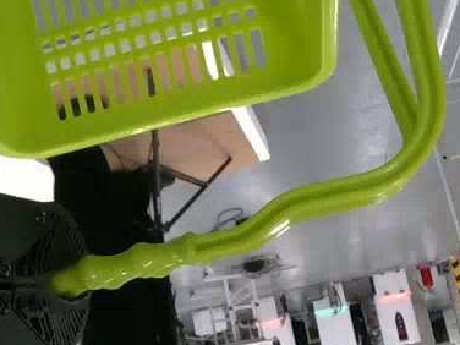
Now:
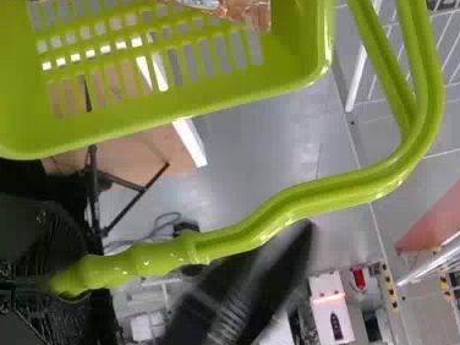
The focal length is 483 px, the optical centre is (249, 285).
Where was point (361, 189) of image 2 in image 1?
moved
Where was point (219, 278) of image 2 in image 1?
moved
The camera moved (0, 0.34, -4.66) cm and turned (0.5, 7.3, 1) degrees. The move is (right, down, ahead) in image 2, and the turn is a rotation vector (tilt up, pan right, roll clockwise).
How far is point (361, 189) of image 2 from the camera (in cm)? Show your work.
Same point in image 1: it moved, so can't triangulate
Depth: about 18.8 cm
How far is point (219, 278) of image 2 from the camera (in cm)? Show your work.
Same point in image 1: it moved, so can't triangulate
Depth: about 26.2 cm
